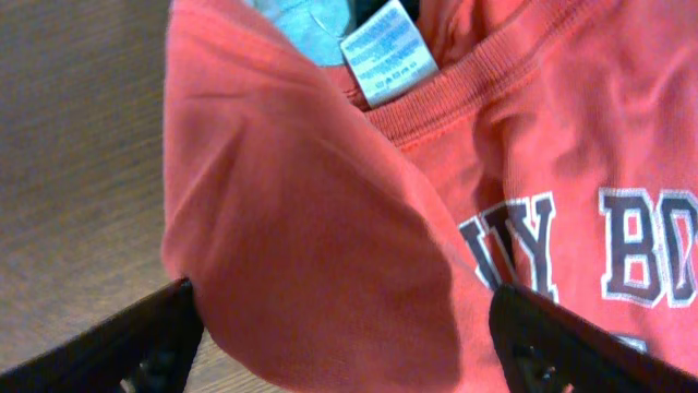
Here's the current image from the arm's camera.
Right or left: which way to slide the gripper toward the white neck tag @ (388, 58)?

Right.

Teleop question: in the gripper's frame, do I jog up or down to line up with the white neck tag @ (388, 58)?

Up.

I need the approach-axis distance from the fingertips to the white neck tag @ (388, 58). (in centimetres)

9.4cm.

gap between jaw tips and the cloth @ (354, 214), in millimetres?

31mm.

